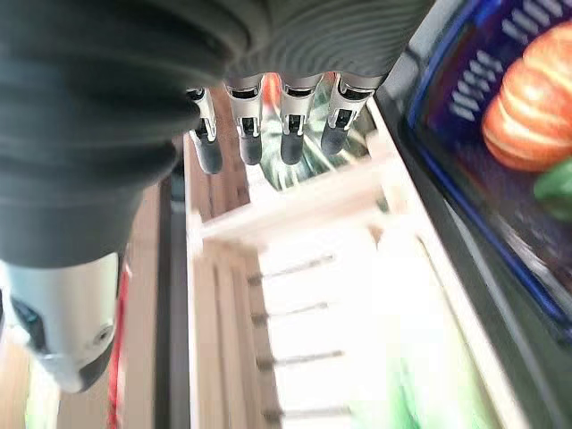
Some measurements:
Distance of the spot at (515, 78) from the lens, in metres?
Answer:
~0.412 m
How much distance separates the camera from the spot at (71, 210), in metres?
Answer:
~0.062 m
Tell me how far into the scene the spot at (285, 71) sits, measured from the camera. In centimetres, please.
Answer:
~8.7 cm
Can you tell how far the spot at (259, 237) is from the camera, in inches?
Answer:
~22.7 in
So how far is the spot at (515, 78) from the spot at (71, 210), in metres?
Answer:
~0.570 m
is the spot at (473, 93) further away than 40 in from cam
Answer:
no
